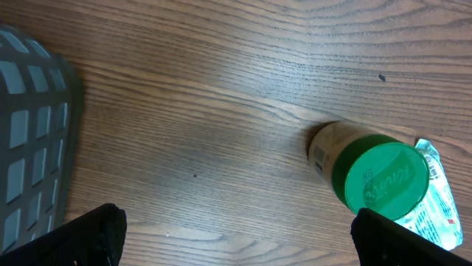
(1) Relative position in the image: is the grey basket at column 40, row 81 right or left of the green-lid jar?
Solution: left
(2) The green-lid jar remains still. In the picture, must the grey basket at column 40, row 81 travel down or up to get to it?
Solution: down
